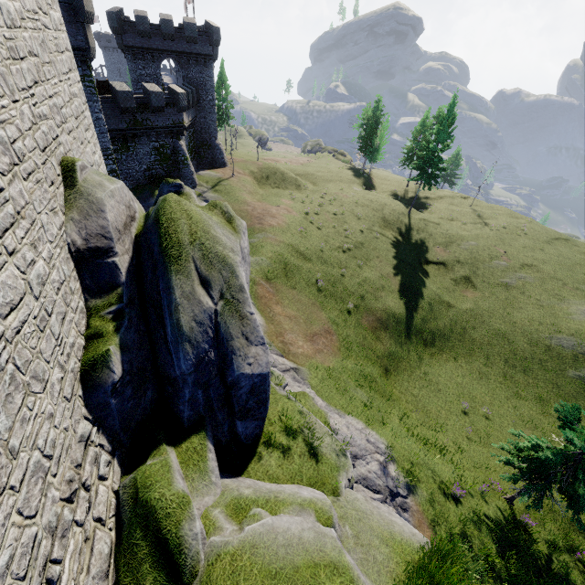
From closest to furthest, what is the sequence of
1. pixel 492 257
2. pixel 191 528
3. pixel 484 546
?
pixel 191 528
pixel 484 546
pixel 492 257

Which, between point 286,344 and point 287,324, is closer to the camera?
point 286,344

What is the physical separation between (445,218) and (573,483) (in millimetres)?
41804

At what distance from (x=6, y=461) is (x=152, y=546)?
3.14 m

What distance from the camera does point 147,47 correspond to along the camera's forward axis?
1321 inches

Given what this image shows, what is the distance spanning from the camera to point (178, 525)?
214 inches

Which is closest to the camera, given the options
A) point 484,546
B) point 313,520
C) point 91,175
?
point 313,520

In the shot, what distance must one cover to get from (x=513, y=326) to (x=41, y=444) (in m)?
35.3

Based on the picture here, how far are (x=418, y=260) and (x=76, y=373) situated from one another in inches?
1432

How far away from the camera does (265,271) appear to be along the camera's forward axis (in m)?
23.3

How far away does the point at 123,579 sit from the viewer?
5.02 m

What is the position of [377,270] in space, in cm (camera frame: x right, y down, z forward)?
(938, -248, 3244)

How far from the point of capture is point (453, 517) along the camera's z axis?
1340 cm

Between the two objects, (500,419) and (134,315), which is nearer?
(134,315)

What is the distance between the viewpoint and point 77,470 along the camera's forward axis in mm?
5270

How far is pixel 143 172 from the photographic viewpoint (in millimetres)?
31688

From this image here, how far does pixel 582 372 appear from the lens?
2447 cm

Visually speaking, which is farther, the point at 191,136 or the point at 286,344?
the point at 191,136

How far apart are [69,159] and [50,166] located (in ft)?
2.85

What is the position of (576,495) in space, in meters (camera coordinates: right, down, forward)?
(11.63, 8.33, 11.98)

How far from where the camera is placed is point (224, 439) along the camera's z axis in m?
9.06

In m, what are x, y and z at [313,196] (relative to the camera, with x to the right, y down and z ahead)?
(3.14, -14.08, 42.72)

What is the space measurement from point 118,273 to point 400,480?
15.0 m
